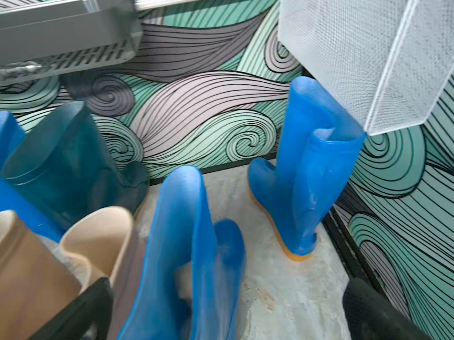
Input: Is the beige boot at column 1, row 287 positioned to the right of the end effector? Write 1 for yes and 0 for no.
Output: 0
Input: Against the orange-soled blue boot at column 297, row 188, is the beige boot at column 1, row 287 positioned right or left in this shot?
Output: left
Input: To place the beige boot at column 1, row 287 at the orange-soled blue boot at column 297, row 188, would a person move it down or up in the picture?
Output: up
Input: to bring the beige boot at column 1, row 287 to the orange-soled blue boot at column 297, row 188, closer to camera or farther from camera?
Output: farther
